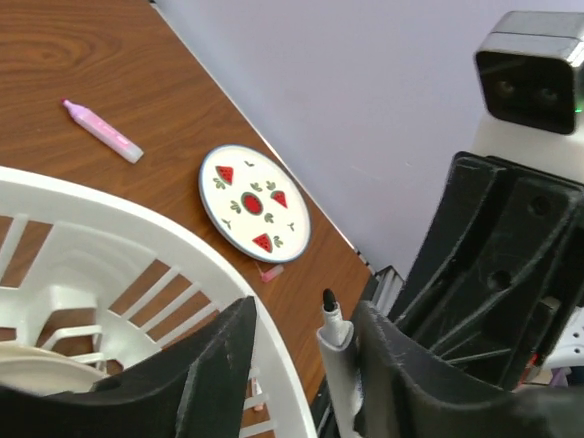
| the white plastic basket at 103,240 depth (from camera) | 28.9 centimeters |
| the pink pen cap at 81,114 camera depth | 45.3 centimeters |
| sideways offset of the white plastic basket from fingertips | Left: 15.7 centimeters |
